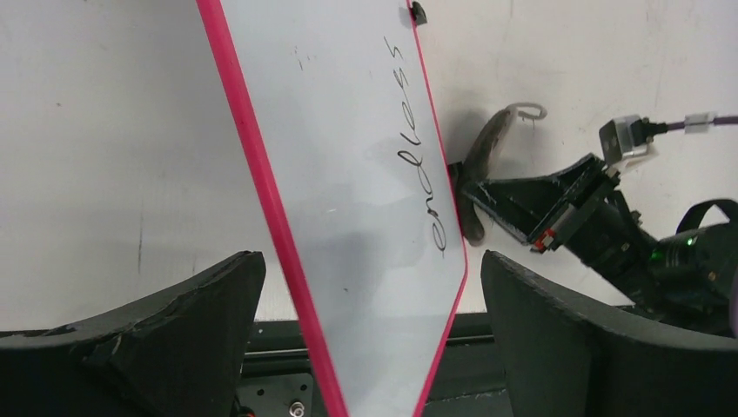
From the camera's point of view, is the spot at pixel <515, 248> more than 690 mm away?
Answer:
No
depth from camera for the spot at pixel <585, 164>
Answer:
323 mm
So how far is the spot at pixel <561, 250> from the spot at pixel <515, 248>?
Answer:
72 mm
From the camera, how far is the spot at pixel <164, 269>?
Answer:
310 mm
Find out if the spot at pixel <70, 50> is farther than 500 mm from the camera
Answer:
No
